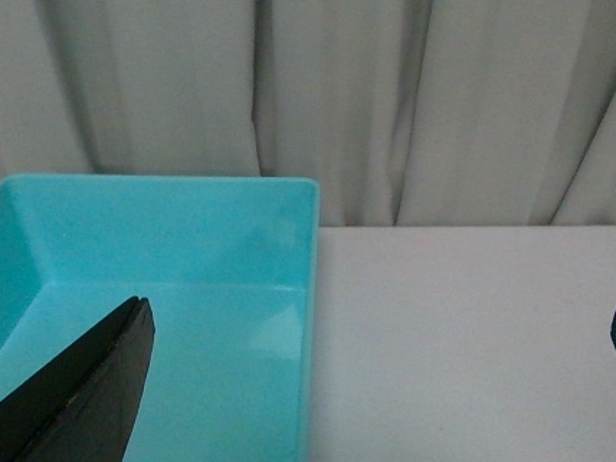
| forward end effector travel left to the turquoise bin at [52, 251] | 29.9cm |
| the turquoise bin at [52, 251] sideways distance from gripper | left by 22.9cm |
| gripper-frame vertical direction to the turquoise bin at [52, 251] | down |
